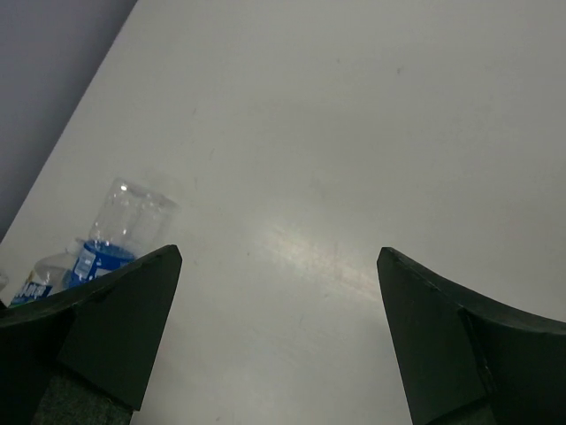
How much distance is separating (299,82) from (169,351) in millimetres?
375

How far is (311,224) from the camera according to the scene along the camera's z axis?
390mm

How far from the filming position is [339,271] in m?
0.362

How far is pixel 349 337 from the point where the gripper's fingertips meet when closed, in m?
0.226

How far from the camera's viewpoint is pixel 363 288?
1.136 feet

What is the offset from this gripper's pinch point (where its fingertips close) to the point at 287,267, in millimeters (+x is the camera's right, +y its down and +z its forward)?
(2, 45, 238)

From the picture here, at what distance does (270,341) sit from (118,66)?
57.6 centimetres

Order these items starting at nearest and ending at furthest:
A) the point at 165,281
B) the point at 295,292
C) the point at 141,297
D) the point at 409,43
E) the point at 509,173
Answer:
the point at 141,297 < the point at 165,281 < the point at 509,173 < the point at 295,292 < the point at 409,43

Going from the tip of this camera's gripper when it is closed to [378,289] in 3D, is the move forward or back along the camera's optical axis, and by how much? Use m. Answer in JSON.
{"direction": "forward", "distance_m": 0.191}

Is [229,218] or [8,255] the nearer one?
[229,218]

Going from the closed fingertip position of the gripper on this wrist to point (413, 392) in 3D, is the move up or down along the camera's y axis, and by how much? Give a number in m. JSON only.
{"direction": "down", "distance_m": 0.038}

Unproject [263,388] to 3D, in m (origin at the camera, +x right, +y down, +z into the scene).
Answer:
(-0.029, 0.185, 0.359)

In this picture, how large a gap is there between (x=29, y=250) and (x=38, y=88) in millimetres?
302

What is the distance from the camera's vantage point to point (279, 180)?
16.72 inches

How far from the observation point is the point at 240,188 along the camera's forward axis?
0.445 meters

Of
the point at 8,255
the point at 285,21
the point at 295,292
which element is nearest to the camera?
the point at 295,292

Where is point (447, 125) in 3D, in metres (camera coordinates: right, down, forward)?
(0.163, -0.088, 0.359)

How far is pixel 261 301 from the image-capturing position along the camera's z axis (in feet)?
1.273

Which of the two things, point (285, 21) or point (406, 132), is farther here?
point (285, 21)

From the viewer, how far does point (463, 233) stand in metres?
0.323

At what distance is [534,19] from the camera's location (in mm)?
353

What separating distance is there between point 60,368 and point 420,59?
428 millimetres

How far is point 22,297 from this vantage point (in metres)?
0.463

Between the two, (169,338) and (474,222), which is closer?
(474,222)

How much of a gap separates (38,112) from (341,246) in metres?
0.650

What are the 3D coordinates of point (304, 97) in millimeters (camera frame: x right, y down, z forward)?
(18, -144, 445)

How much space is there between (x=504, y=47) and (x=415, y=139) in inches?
5.16
